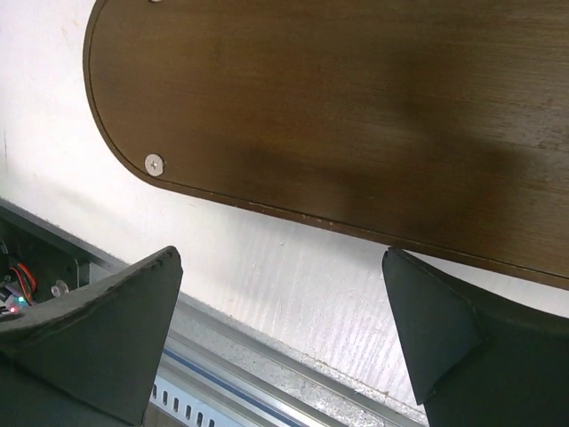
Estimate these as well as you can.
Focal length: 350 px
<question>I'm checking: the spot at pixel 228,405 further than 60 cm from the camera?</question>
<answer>no</answer>
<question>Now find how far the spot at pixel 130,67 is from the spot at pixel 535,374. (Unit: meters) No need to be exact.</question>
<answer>Roughly 0.21 m.</answer>
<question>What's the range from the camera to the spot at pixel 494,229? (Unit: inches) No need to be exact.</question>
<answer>About 6 in from the camera.</answer>
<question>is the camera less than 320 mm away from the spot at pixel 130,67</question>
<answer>yes</answer>
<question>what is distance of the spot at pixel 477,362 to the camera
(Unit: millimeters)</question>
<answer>It's 79 mm away.</answer>
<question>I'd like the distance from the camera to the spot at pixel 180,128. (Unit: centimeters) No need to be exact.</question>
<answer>It's 18 cm away.</answer>
